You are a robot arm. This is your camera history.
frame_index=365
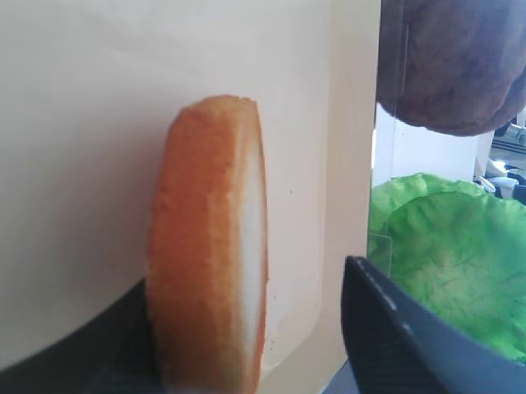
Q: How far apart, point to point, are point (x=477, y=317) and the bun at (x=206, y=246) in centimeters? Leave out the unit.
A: 24.1
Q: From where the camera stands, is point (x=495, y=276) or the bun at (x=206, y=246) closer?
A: bun at (x=206, y=246)
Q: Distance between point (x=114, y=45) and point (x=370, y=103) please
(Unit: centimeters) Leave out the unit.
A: 13.8
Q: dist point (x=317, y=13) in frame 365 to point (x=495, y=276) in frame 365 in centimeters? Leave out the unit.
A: 18.6
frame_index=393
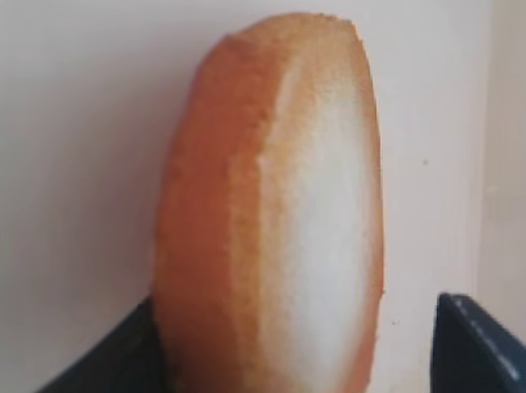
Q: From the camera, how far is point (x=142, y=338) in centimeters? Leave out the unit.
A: 9.8
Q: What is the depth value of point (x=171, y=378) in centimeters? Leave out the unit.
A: 10.1
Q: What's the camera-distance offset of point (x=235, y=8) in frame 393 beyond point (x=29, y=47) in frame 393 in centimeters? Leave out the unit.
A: 2.7
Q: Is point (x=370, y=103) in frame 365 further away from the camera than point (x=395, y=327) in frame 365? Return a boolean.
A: true
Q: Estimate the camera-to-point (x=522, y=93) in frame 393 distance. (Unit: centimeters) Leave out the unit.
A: 21.8
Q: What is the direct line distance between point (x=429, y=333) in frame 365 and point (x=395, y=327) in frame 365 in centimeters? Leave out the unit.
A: 0.6
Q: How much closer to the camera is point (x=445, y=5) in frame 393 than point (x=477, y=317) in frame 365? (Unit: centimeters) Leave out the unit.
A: 6.1
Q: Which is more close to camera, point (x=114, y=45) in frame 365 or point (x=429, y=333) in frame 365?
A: point (x=429, y=333) in frame 365
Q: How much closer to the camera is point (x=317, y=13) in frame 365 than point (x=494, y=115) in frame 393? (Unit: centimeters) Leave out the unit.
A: 3.0
